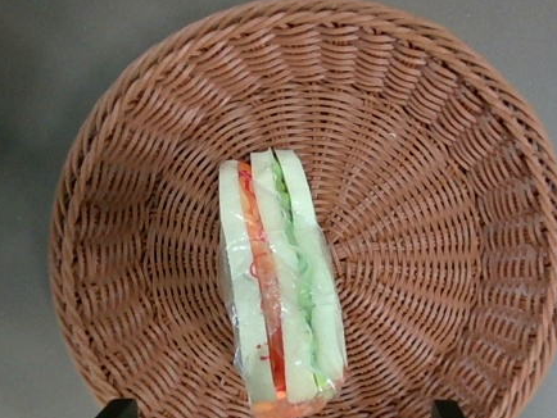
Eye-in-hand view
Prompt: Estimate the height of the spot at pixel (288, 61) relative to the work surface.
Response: 2.7 cm

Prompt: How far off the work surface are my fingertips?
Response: 17.3 cm

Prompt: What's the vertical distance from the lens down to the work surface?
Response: 32.7 cm

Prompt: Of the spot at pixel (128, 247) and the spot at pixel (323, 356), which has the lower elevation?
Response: the spot at pixel (128, 247)

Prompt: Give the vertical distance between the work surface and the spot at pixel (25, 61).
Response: 0.0 cm

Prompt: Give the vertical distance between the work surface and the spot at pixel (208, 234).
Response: 1.6 cm

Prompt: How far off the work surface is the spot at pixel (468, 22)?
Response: 0.0 cm

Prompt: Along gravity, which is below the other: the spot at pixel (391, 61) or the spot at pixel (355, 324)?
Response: the spot at pixel (355, 324)

